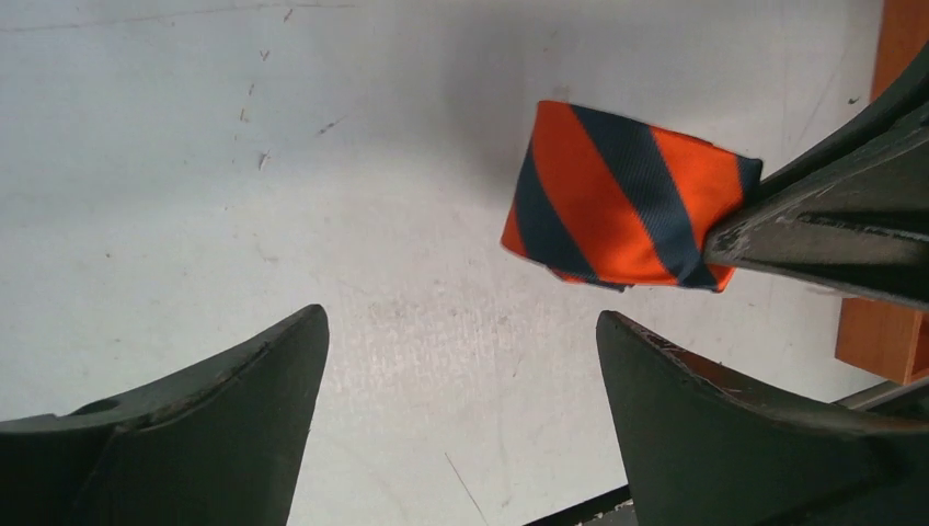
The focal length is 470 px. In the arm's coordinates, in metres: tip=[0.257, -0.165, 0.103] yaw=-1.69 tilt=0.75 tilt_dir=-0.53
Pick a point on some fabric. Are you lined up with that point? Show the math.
Fabric: pixel (627, 186)
Going straight down, the gripper lands at: (395, 261)
Offset right in the picture ≈ 0.066 m
Offset up in the picture ≈ 0.040 m
Picture right, in the arm's axes = (cos(yaw), sin(yaw)) = (cos(-1.69), sin(-1.69)) = (-0.119, -0.993)
Picture up, in the arm's axes = (-sin(yaw), cos(yaw)) = (0.993, -0.119)
Move = offset right × picture right + offset up × picture up = 0.066 × (-0.119, -0.993) + 0.040 × (0.993, -0.119) = (0.032, -0.070) m
New position = tip + move = (0.257, -0.165) + (0.032, -0.070) = (0.289, -0.235) m
Length of the move = √(0.032² + (-0.070)²) = 0.077 m
Lined up (within 0.02 m)? 0.077 ≥ 0.02, so no
